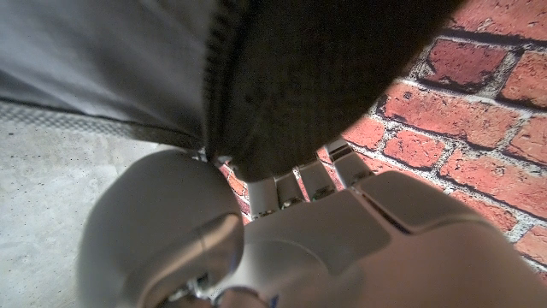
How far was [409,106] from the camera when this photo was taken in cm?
34.7

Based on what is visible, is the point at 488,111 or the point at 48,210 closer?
the point at 488,111

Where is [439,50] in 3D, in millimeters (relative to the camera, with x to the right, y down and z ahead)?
(274, -161, 306)

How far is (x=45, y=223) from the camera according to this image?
2.420ft

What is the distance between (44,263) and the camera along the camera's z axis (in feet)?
2.570

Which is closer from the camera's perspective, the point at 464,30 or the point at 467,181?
the point at 464,30

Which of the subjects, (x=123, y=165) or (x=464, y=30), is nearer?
(x=464, y=30)

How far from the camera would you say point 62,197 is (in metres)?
0.752

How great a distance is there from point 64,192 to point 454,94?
3.983 ft

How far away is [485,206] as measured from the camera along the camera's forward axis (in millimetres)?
341

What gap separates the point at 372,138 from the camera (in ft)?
1.325

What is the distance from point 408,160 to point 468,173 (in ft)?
0.292

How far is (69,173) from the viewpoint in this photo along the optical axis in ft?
2.430

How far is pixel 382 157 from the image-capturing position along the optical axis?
0.408 metres

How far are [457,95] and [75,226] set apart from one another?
4.302ft

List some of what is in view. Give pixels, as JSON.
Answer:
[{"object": "black fabric", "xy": [325, 78]}]

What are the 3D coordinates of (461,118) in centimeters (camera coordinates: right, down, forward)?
(31.8, -6.1, 31.5)

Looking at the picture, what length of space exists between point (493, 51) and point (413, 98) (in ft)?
0.339
